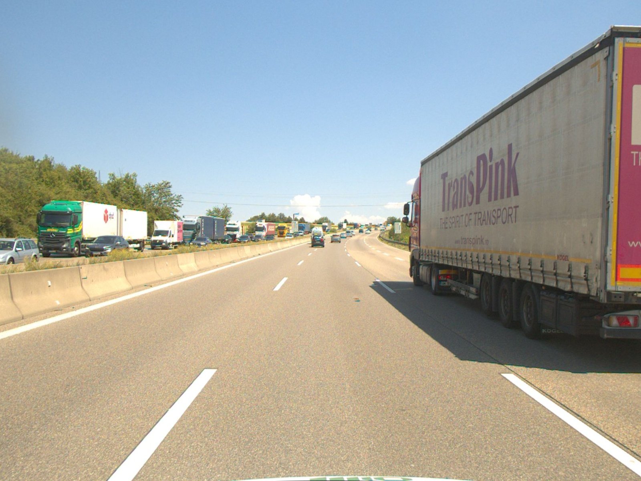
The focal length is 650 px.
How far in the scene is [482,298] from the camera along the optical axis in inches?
549

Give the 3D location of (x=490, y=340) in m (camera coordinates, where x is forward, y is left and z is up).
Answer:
(10.28, -2.70, -1.51)

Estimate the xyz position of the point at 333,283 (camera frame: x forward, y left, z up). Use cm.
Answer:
(2291, -47, -144)

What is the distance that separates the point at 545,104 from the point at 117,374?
719 centimetres

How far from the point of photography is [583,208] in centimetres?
854

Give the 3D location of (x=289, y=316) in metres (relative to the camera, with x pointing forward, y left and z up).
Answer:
(13.00, 0.63, -1.45)

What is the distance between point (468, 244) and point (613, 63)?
24.0ft

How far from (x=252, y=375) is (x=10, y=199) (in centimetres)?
7602

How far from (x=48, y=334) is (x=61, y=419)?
16.4 feet

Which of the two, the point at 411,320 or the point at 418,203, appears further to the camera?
the point at 418,203

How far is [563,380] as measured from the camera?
7259 mm

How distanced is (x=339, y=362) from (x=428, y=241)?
12.1 m

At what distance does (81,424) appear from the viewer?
5.35 meters

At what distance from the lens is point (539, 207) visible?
10.2 meters

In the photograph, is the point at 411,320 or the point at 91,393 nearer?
the point at 91,393

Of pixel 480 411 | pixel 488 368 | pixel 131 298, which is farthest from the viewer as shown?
pixel 131 298

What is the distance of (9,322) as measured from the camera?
37.0 ft

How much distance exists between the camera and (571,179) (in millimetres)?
8977

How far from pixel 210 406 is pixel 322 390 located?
121 centimetres

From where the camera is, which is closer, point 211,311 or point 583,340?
point 583,340

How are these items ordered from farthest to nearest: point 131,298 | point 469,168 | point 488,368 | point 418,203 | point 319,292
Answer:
1. point 418,203
2. point 319,292
3. point 131,298
4. point 469,168
5. point 488,368

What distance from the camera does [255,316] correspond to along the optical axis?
42.9 feet

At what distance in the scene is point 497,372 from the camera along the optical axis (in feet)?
25.1
